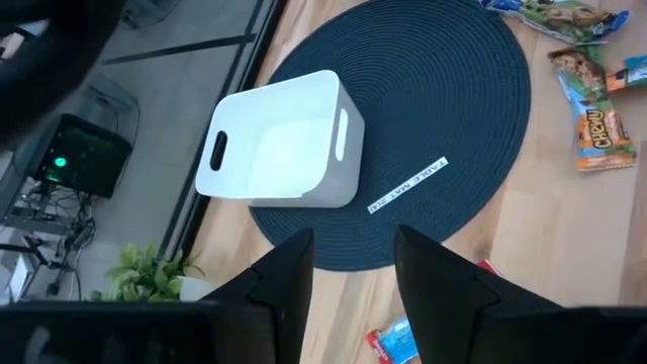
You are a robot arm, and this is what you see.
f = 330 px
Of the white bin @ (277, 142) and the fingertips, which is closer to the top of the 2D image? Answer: the white bin @ (277, 142)
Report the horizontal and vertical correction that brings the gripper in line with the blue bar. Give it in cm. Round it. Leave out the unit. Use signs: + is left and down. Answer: [-5, 18]
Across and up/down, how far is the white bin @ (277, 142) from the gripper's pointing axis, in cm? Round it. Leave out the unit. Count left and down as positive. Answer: [8, 5]
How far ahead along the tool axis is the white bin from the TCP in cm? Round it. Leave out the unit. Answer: 36
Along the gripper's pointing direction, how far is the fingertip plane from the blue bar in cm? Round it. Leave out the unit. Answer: 13
